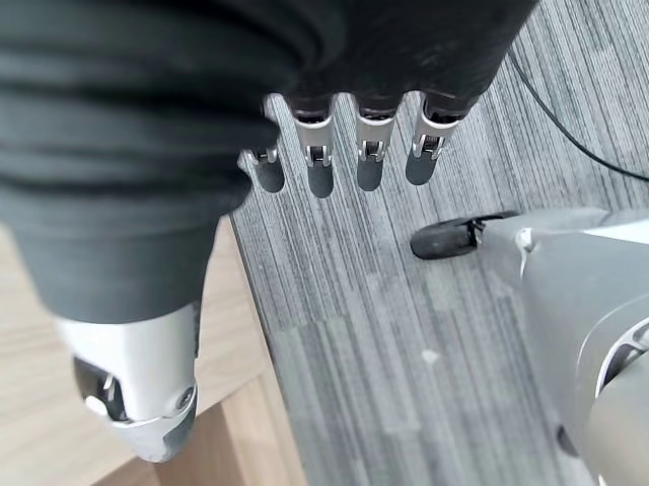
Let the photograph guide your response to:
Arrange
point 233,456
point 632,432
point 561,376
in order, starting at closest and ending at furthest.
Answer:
point 632,432
point 561,376
point 233,456

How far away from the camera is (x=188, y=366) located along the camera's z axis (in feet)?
0.216

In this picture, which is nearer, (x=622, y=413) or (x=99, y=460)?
(x=622, y=413)

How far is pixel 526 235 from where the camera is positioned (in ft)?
1.126

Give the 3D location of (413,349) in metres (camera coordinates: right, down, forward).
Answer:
(0.198, 0.174, 0.608)

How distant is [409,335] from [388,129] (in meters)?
0.538

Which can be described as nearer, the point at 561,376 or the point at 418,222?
the point at 561,376

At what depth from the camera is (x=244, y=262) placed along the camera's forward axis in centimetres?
71.9

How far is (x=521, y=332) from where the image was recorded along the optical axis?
0.543 m

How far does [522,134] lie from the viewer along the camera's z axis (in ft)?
1.693

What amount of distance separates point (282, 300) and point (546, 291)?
512 mm

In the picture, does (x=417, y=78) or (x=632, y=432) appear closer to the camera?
(x=417, y=78)

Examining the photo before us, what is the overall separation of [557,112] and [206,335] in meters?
0.673

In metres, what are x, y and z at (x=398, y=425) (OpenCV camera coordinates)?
(0.175, 0.331, 0.631)

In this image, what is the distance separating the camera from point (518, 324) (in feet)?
1.784

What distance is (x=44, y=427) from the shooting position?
31.8 cm

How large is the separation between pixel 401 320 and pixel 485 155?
0.326m

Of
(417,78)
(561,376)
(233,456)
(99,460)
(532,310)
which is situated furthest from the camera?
(233,456)

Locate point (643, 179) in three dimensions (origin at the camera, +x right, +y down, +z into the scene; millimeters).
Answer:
(502, -119, 469)

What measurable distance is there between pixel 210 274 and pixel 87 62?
58.6 centimetres

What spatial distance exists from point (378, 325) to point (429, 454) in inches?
10.39

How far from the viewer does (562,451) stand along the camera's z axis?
0.538 metres

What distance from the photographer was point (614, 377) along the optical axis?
0.162 meters
